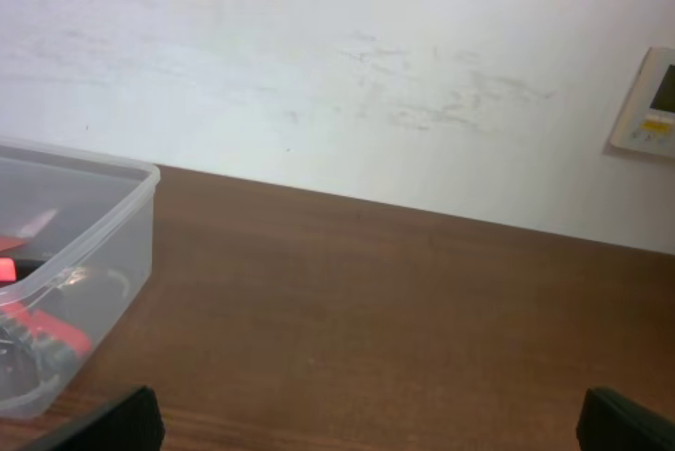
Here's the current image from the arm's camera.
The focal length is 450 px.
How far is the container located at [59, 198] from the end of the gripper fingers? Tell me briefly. My estimate: 37.6 cm.
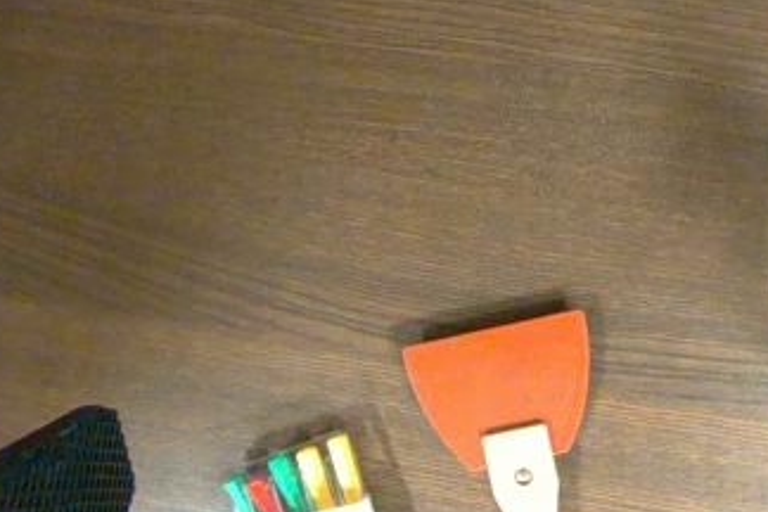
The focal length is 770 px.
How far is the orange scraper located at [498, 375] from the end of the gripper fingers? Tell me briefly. My estimate: 31.9 cm.
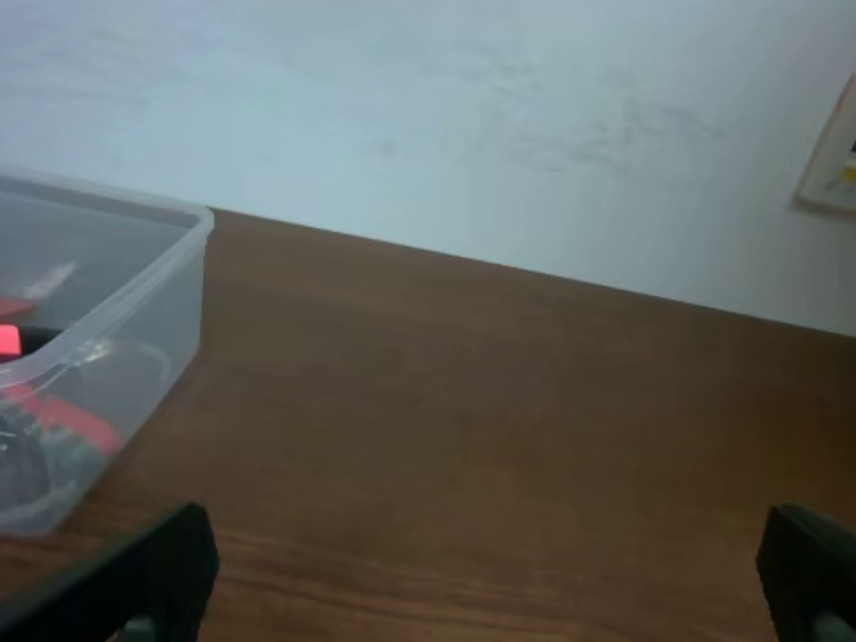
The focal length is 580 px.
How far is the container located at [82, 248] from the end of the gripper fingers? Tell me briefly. My estimate: 37.4 cm.
